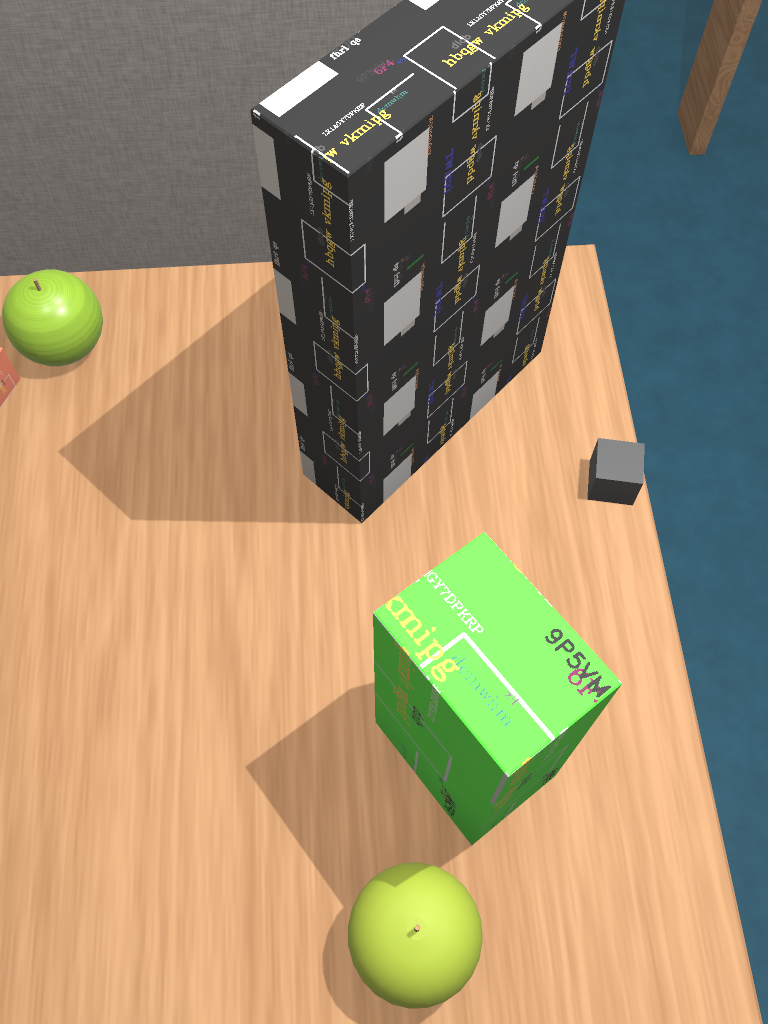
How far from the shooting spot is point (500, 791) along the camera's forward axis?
0.421 m

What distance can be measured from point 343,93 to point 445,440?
30.2 cm

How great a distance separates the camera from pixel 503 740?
1.317 ft

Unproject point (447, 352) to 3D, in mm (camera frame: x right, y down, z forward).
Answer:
(36, -92, 571)

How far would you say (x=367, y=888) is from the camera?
0.504 m

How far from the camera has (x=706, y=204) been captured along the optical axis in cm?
203.3

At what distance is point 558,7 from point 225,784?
0.432 meters

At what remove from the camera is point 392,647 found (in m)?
0.435

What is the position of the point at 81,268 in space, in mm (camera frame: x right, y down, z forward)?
(-382, -308, 1256)

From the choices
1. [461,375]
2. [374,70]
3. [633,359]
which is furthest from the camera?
[633,359]

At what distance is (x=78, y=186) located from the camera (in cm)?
113.5

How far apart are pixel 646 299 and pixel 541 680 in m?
1.645

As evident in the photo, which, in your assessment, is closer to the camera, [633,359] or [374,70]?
[374,70]

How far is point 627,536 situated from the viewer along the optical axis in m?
0.643

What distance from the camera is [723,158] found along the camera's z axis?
2.091 metres

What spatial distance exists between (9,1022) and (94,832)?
0.100m

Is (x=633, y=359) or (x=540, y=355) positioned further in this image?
(x=633, y=359)
